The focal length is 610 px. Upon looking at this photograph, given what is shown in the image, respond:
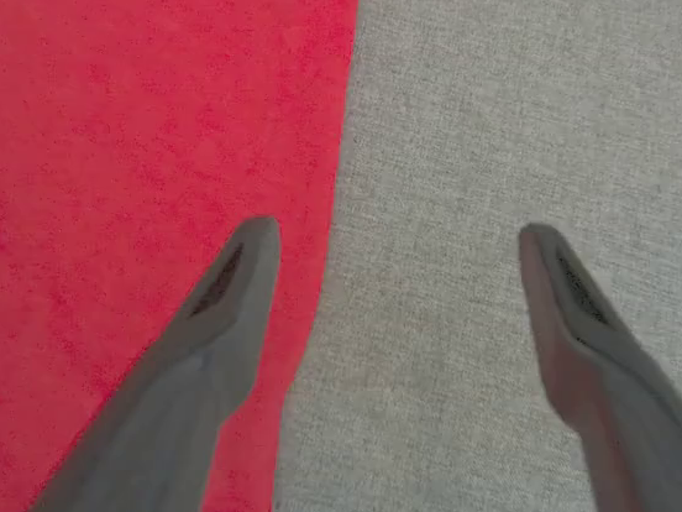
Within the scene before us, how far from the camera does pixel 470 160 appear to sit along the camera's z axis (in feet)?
0.69

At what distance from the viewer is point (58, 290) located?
8.18 inches

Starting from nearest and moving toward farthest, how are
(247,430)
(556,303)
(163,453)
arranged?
(163,453), (556,303), (247,430)

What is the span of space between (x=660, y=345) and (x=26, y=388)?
207 millimetres

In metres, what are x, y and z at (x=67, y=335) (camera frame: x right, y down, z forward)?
(-0.088, 0.025, 0.206)

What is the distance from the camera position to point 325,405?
204 millimetres

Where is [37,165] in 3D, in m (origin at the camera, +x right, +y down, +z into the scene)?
(-0.104, -0.031, 0.212)

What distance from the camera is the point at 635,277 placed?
8.12 inches

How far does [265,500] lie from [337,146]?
0.12 meters

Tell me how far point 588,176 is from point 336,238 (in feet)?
0.30

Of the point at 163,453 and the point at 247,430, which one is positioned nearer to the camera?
the point at 163,453

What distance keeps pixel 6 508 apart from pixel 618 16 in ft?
0.88

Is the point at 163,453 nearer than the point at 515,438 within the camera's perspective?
Yes

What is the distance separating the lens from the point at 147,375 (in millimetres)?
77

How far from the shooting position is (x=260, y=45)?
0.709ft

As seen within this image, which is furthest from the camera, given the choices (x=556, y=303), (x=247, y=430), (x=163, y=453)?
(x=247, y=430)

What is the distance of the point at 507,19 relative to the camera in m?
0.22

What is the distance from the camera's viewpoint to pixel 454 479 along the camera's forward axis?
20.2 cm

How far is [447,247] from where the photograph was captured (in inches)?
8.18

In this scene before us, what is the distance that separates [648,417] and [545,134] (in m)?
0.16

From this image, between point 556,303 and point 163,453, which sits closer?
point 163,453

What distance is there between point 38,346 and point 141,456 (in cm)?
15.6

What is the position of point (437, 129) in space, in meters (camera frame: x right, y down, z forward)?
(0.035, -0.045, 0.212)
